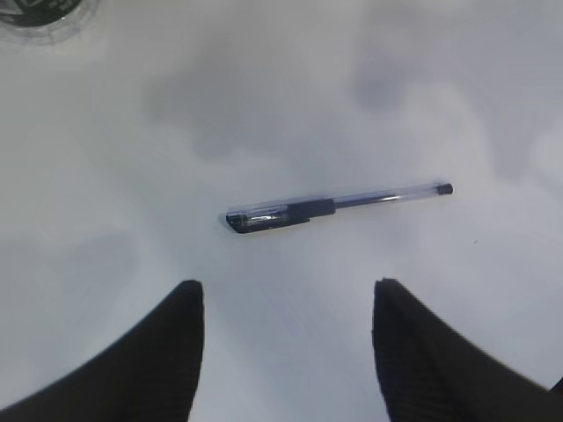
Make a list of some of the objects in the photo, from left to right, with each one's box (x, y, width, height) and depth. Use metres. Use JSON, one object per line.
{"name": "clear round container", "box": [0, 0, 100, 45], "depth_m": 0.229}
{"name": "black gel pen", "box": [226, 184, 227, 50], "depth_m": 0.263}

